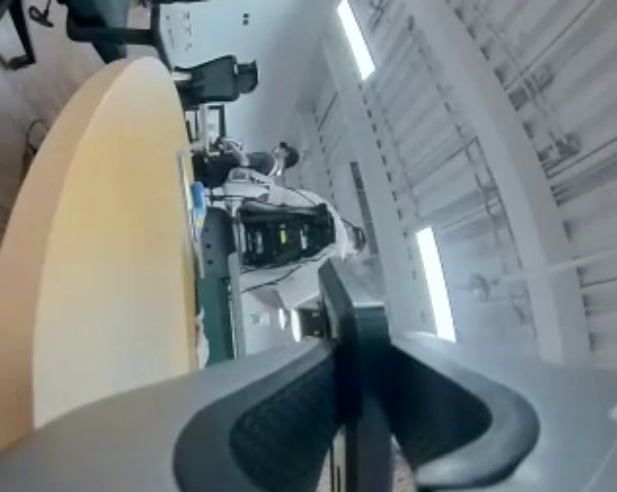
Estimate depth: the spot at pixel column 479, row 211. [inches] 101.5 in
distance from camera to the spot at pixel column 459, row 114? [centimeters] 255.9 cm
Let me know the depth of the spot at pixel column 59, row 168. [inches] 4.4 in
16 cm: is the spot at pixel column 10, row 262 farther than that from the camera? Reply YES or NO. NO
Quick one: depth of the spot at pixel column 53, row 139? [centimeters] 11.9 cm
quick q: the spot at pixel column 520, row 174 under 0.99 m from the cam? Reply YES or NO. NO
